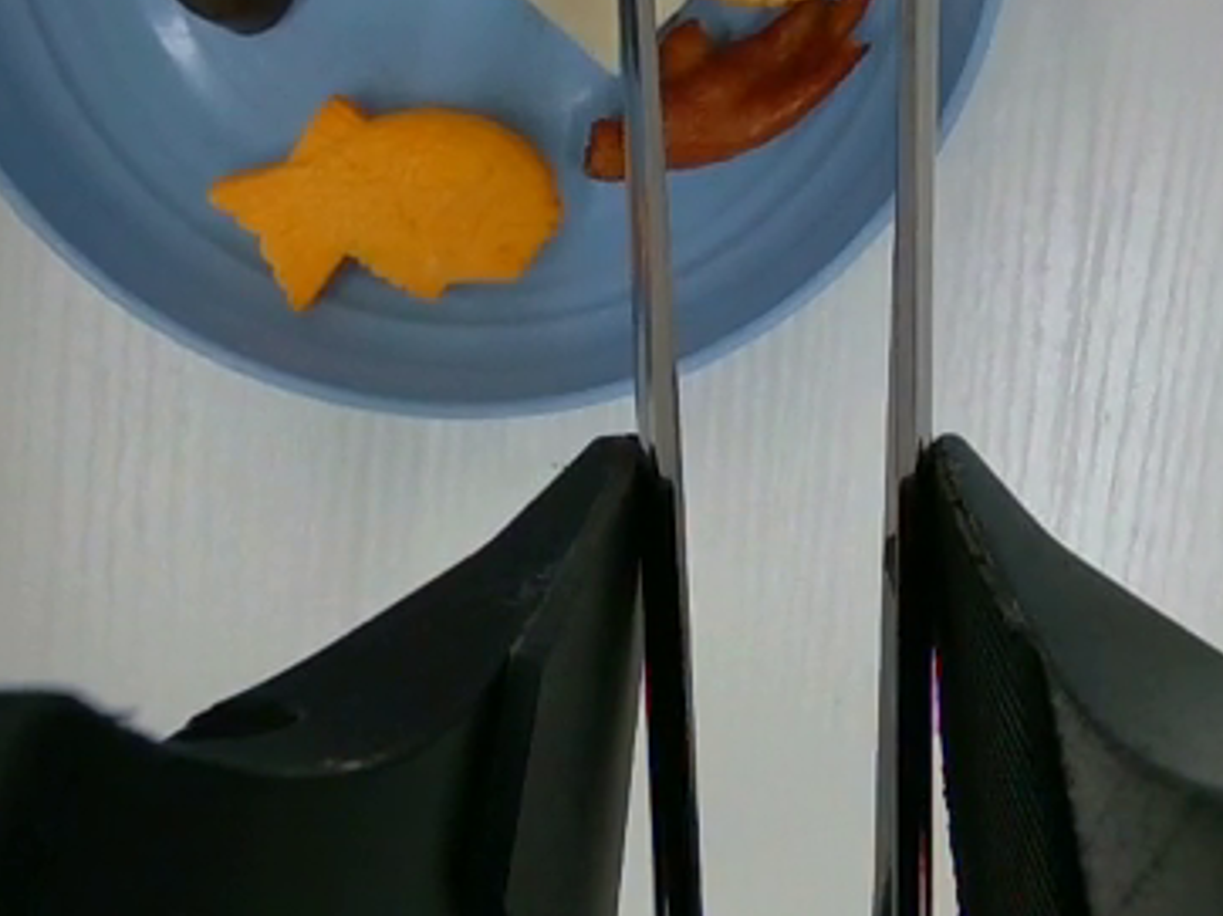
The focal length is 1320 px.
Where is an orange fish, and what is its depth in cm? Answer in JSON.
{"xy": [434, 197], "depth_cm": 24.5}
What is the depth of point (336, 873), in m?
0.051
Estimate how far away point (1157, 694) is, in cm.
7.9
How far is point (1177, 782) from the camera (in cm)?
5.3
